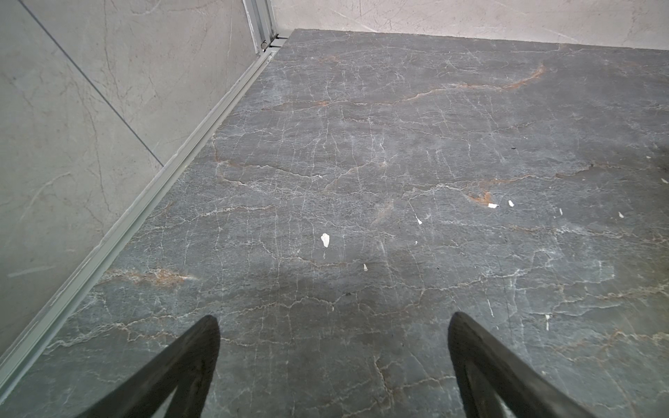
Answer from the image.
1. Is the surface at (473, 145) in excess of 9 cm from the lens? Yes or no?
Yes
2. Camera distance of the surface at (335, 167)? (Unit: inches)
8.4
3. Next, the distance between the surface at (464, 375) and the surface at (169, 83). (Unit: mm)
361
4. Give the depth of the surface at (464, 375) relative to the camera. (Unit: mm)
85
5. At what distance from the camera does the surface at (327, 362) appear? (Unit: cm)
13.2
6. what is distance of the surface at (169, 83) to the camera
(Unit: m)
0.276
